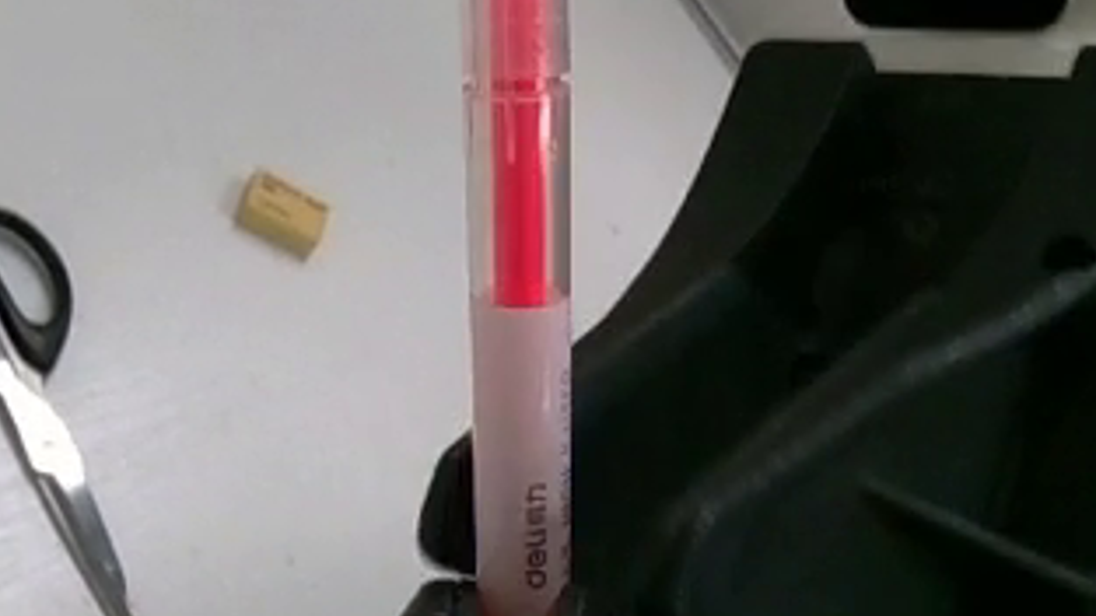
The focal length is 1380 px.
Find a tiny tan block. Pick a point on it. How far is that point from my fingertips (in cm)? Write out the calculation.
Where the fingertips would meet: at (530, 613), depth ≈ 14.9 cm
Tiny tan block: at (274, 215), depth ≈ 53.4 cm
Ahead = object depth − fingertip depth = 53.4 − 14.9 = 38.5 cm
Right of the fingertips ≈ -11.5 cm
Down from the fingertips ≈ -11.3 cm
Straight-line distance = √(ahead² + right² + down²) = √(38.5² + (-11.5)² + (-11.3)²) = 41.7 cm
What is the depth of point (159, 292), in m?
0.498
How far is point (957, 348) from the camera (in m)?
0.162
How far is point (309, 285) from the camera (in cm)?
54.1
